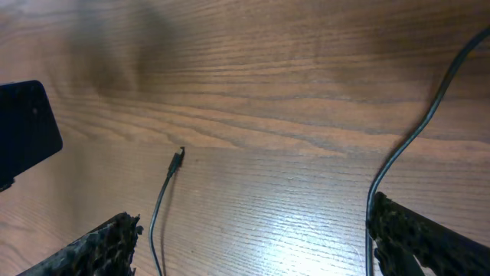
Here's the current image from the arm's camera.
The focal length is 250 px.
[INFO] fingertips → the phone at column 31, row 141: 228 mm.
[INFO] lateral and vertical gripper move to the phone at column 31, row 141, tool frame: Left 189 mm, down 24 mm.
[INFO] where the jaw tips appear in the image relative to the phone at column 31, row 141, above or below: Below.
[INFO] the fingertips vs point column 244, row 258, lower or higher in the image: Higher.
